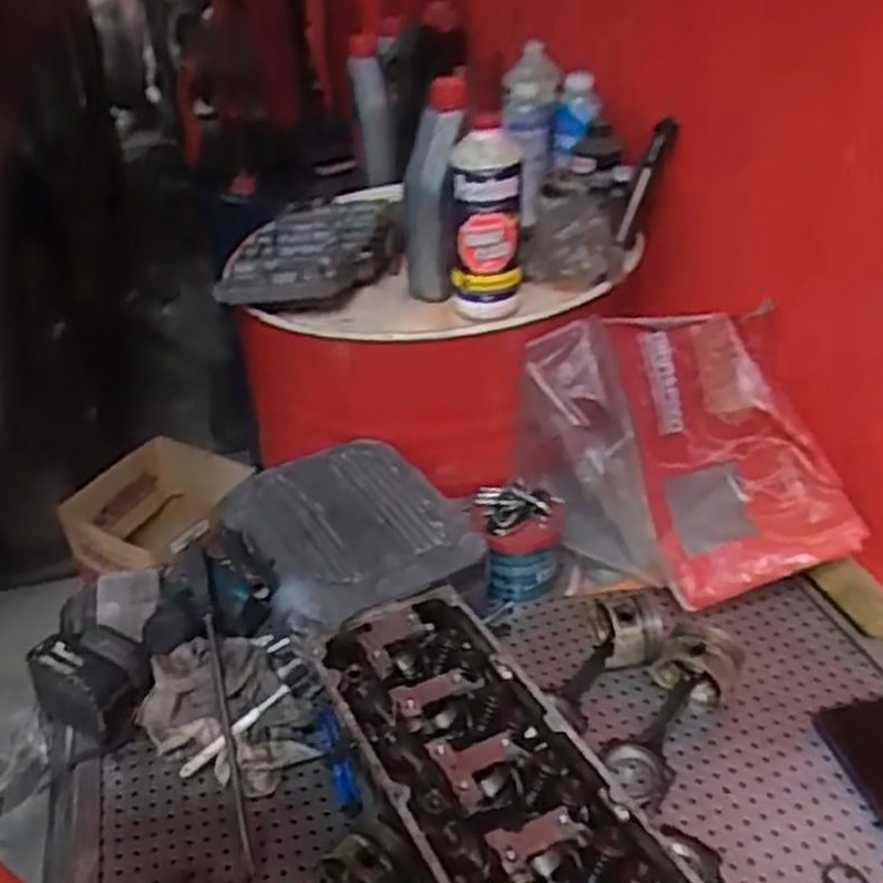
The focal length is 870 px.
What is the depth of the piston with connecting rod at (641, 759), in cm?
81.3
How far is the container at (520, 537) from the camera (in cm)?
99.7
